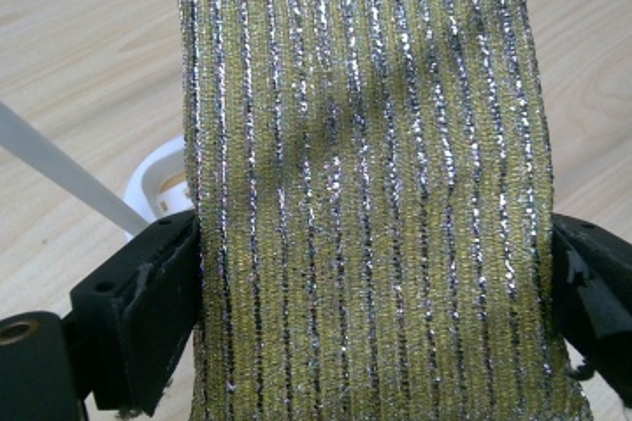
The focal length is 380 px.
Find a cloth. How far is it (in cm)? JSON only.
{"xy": [369, 165], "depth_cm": 8.2}
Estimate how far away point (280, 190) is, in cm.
8.2
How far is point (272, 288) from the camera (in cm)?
8.0
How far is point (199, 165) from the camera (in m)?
0.082
